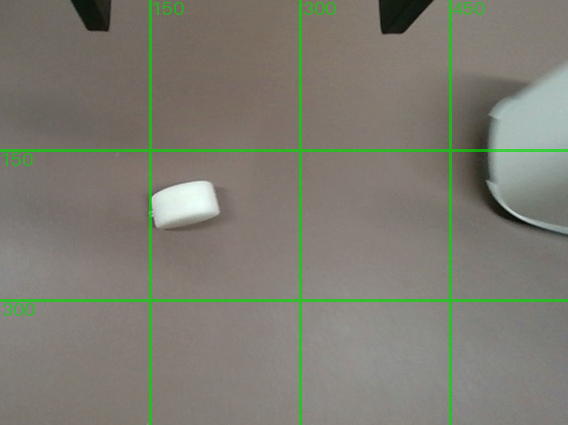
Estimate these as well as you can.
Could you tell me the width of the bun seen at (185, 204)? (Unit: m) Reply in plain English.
Probably around 0.043 meters.
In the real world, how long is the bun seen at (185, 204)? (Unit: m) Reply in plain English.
Probably 0.069 meters.
